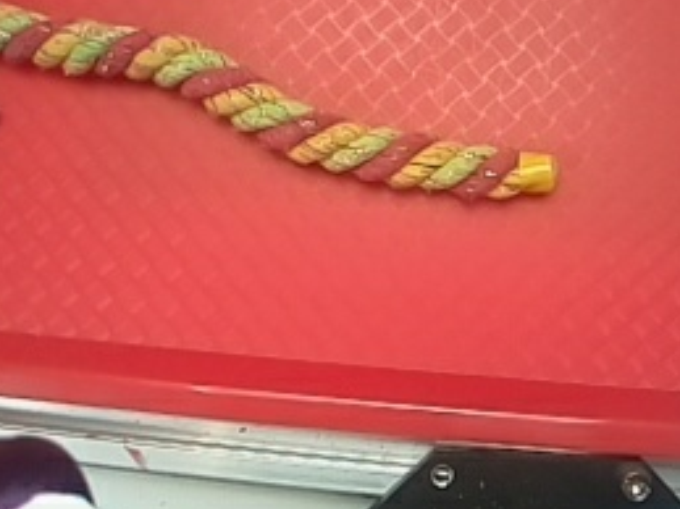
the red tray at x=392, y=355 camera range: 0.287 metres
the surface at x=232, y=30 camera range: 0.295 metres
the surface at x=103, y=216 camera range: 0.300 metres
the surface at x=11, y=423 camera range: 0.302 metres
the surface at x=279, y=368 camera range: 0.288 metres
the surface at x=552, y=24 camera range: 0.282 metres
